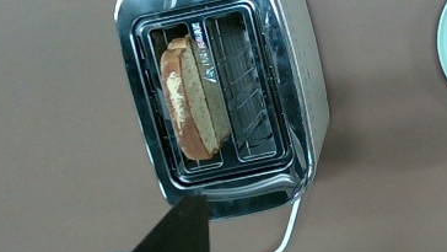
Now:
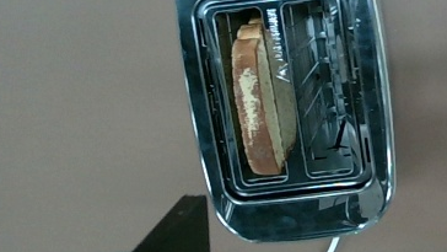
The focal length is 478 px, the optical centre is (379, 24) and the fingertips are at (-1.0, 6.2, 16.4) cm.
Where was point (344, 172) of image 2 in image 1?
[270, 154]
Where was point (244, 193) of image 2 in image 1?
[188, 180]
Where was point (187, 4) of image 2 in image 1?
[125, 24]
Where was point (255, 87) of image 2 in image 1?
[180, 87]
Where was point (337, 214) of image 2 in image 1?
[268, 191]
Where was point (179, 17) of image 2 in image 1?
[120, 36]
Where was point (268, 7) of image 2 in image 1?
[193, 22]
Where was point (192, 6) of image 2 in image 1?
[130, 26]
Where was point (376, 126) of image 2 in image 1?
[292, 112]
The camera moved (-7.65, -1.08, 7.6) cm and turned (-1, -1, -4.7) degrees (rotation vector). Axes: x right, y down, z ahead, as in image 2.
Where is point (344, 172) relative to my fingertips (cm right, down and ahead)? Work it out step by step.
Match in image 1: (270, 154)
Lens distortion: small
Without the rotation = (270, 154) rotated by (1, 1, 4.7) degrees = (269, 136)
Parallax in x = 269 − 344 = -75 px
Pixels from centre = 269 − 379 = -110 px
Depth = (focal length × move right − pixels from centre × move ahead) ÷ parallax = (478 × (-7.65) − (-110) × 7.6) ÷ (-75) = (-3656.7 − (-836)) ÷ (-75) = -2820.7 ÷ (-75) = 37.6 cm
Right of the camera = (x − centre x) × depth ÷ focal length = (344 − 379) × 37.6 ÷ 478 = -2.8 cm
Down from the camera = (y − centre y) × depth ÷ focal length = (172 − 24) × 37.6 ÷ 478 = 11.6 cm
Offset = (right, down, depth) − fingertips = (-2.8, 11.6, 37.6) − (-1.0, 6.2, 16.4) = (-1.8, 5.4, 21.2) cm
Between the fingers? no
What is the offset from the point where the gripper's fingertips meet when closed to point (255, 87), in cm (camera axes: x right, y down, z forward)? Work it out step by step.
Match in image 1: (180, 87)
Lens distortion: small
Without the rotation = (180, 87) rotated by (1, 1, 4.7) degrees = (186, 62)
Parallax in x = 186 − 255 = -69 px
Pixels from centre = 186 − 379 = -193 px
Depth = (focal length × move right − pixels from centre × move ahead) ÷ parallax = (478 × (-7.65) − (-193) × 7.6) ÷ (-69) = (-3656.7 − (-1466.8)) ÷ (-69) = -2189.9 ÷ (-69) = 31.7 cm
Right of the camera = (x − centre x) × depth ÷ focal length = (255 − 379) × 31.7 ÷ 478 = -8.2 cm
Down from the camera = (y − centre y) × depth ÷ focal length = (87 − 24) × 31.7 ÷ 478 = 4.2 cm
Offset = (right, down, depth) − fingertips = (-8.2, 4.2, 31.7) − (-1.0, 6.2, 16.4) = (-7.2, -2.0, 15.3) cm
Between the fingers? no
